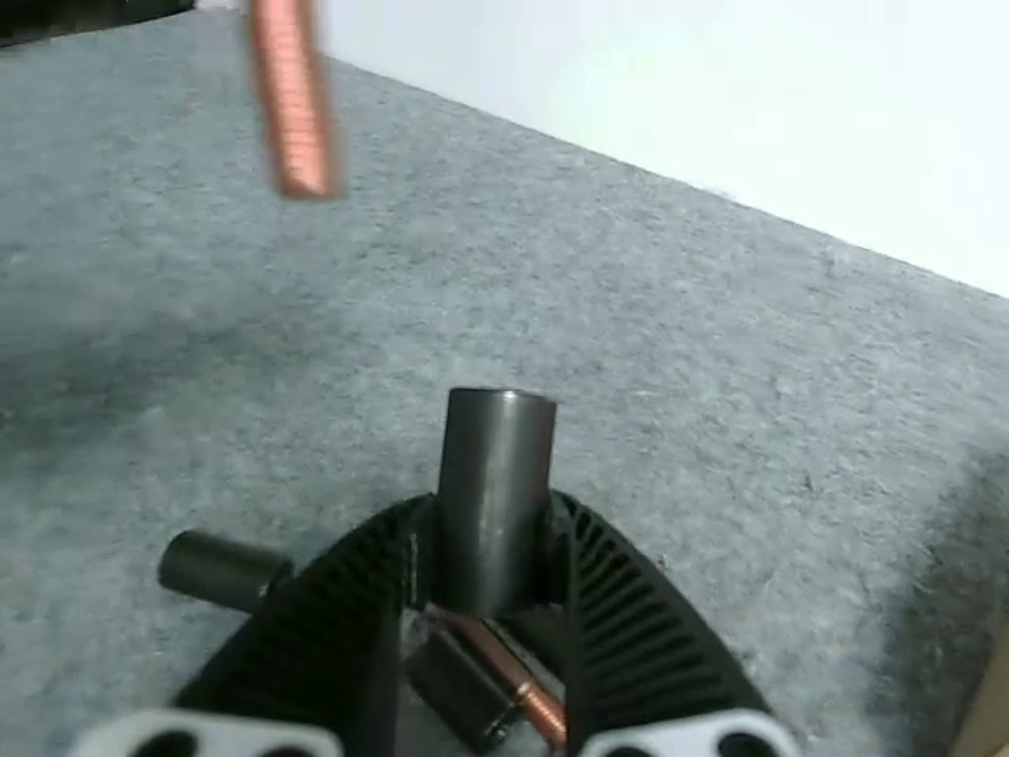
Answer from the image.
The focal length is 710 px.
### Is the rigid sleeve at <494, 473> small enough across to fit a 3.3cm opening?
Yes.

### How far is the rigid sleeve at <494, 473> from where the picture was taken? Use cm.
Roughly 12.2cm.

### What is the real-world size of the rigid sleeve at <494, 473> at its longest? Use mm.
Roughly 38mm.

